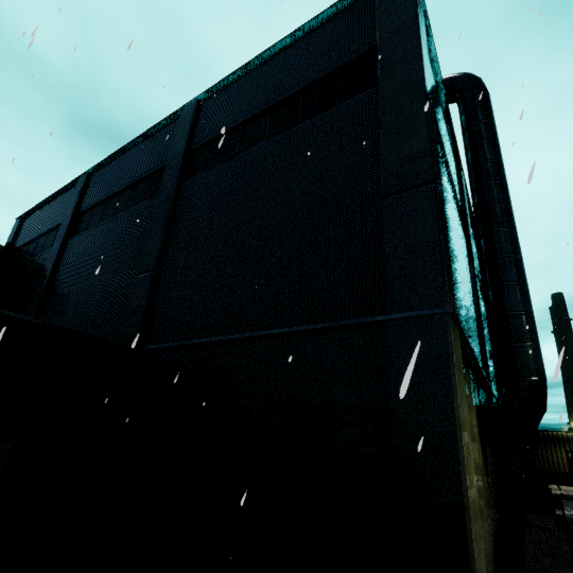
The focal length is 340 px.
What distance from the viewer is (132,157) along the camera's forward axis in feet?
51.5

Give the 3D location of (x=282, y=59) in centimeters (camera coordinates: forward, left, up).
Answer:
(1148, 12, 730)

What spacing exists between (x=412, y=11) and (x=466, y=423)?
9278 millimetres

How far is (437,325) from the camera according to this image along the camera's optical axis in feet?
16.9

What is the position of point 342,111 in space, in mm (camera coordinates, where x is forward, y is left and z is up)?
(8771, -1395, 4340)

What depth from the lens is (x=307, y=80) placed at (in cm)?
1023

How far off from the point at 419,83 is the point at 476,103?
19.2ft

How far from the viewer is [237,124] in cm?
1153

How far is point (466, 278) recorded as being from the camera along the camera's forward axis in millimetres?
11477

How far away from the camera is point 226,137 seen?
466 inches

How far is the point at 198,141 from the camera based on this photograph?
41.3ft

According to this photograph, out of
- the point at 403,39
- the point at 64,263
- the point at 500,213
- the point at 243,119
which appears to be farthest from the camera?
the point at 64,263

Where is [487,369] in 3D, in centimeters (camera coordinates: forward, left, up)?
(1141, -688, -286)

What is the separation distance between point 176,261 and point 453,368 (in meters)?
8.16

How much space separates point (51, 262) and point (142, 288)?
27.6 feet

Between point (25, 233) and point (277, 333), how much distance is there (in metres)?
21.2

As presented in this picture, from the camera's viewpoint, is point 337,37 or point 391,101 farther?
point 337,37

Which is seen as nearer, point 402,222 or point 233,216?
point 402,222

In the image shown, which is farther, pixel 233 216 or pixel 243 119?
pixel 243 119

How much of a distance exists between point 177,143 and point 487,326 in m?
18.3

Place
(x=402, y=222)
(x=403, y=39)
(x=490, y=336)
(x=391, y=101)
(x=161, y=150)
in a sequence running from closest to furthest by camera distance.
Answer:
1. (x=402, y=222)
2. (x=391, y=101)
3. (x=403, y=39)
4. (x=161, y=150)
5. (x=490, y=336)

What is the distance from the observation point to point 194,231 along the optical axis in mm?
10401

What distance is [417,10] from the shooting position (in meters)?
8.44
